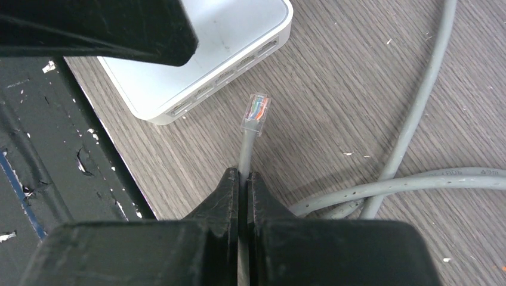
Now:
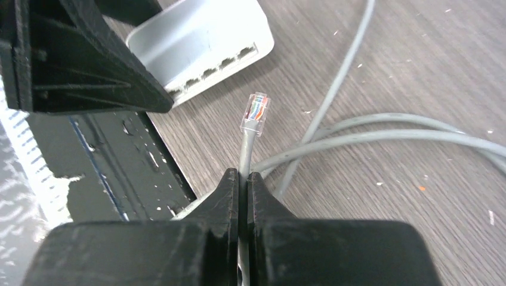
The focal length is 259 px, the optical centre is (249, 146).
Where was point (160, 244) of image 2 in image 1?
on the gripper
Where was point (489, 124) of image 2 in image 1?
out of view
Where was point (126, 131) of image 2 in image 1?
[81, 168]
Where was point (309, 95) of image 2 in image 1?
[351, 129]
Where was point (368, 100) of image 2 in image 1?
[433, 141]
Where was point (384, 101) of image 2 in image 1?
[455, 143]
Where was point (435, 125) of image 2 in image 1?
out of view
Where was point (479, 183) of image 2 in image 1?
out of view
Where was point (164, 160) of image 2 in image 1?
[139, 214]
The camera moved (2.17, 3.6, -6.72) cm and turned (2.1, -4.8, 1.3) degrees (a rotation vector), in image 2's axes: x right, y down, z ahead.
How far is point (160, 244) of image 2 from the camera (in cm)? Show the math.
Same point in image 1: it moves with the camera, so can't triangulate
Depth by eye ~ 3.2 cm
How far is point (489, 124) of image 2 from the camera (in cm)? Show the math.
Same point in image 1: out of view, so can't triangulate
Depth by eye ~ 18.7 cm
